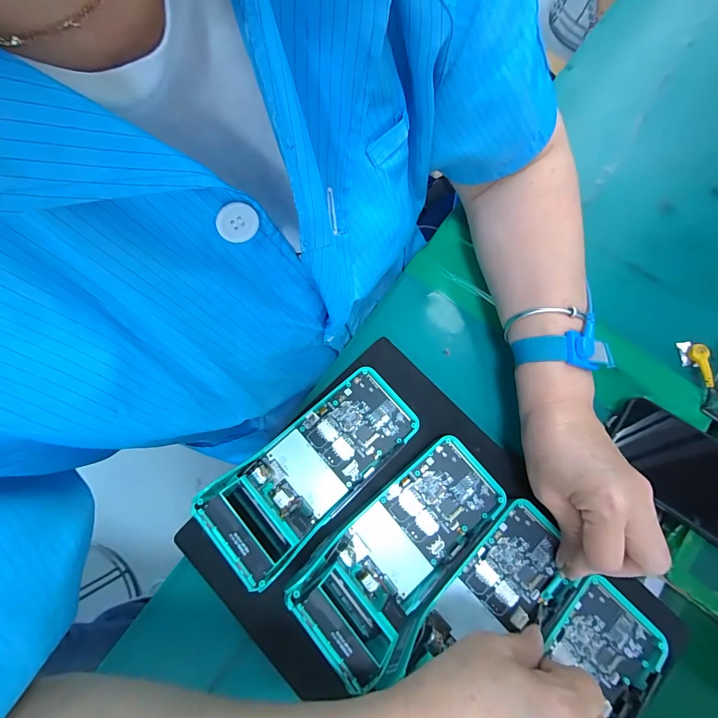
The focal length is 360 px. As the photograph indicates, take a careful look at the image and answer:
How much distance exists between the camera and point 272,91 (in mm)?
136

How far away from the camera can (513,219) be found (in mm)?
291

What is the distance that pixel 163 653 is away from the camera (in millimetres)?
283

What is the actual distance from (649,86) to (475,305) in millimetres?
367

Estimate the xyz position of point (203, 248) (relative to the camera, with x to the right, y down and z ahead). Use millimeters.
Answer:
(-78, -55, 179)

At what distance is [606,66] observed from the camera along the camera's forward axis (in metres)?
0.458

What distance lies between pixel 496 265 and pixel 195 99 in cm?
24.8

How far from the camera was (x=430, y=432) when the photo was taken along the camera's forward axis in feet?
1.040

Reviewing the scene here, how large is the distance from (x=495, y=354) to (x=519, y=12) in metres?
0.245

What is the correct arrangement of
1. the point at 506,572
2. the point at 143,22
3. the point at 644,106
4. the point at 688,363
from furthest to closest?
1. the point at 644,106
2. the point at 688,363
3. the point at 506,572
4. the point at 143,22

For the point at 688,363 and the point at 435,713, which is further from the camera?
the point at 688,363

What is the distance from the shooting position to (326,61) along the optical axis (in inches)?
5.93

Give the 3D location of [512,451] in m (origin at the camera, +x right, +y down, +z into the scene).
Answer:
(0.138, 0.083, 0.321)

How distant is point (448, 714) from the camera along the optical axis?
183mm

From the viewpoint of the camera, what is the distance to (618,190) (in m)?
0.406

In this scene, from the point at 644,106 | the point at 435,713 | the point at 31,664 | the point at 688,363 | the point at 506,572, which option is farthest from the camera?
the point at 644,106

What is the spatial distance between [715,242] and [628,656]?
1.299 ft

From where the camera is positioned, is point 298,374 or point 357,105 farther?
point 298,374

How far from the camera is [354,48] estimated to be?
0.145 m

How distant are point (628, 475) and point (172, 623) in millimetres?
362

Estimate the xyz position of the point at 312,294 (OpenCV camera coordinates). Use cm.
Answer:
(-2.9, -4.1, 22.6)

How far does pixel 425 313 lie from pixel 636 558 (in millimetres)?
246

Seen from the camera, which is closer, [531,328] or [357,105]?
[357,105]
